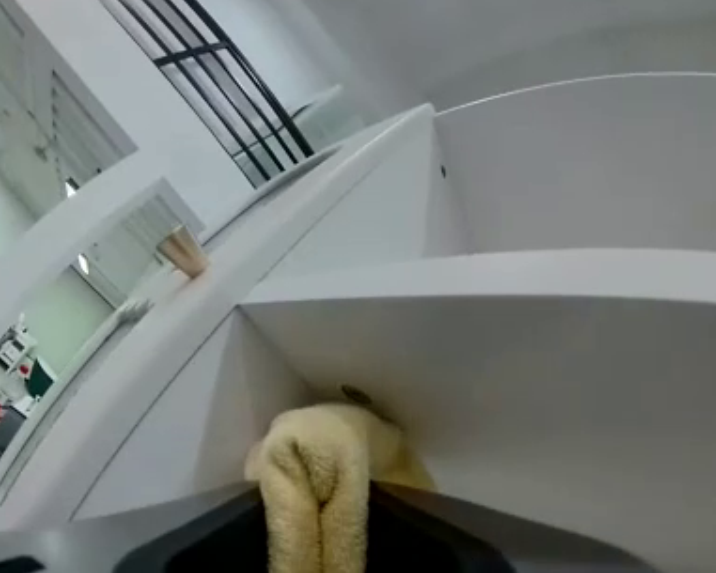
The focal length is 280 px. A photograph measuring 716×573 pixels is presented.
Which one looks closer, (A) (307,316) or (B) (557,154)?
(A) (307,316)

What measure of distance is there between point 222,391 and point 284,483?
0.162 feet

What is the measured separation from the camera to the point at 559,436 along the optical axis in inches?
2.51

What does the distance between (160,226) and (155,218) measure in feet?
0.237

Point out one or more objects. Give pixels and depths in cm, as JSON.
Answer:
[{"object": "shelf", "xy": [583, 288], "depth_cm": 4.2}, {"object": "folded cloth", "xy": [311, 517], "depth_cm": 6.4}]

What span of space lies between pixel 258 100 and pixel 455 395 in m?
2.997

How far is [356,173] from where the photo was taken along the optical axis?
0.183m

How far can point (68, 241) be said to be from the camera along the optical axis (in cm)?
94.6

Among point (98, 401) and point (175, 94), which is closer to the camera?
point (98, 401)

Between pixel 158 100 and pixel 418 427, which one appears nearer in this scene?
pixel 418 427

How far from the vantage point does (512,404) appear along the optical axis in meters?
0.066

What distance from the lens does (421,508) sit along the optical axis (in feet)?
0.208

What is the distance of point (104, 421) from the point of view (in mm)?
64

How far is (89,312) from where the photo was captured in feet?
13.514

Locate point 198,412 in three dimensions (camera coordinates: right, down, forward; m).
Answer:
(-0.061, 0.047, 0.090)

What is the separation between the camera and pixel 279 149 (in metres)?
2.467

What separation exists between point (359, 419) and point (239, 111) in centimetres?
276.2

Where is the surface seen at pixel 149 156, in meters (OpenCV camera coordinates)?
(-1.102, -0.765, 1.285)
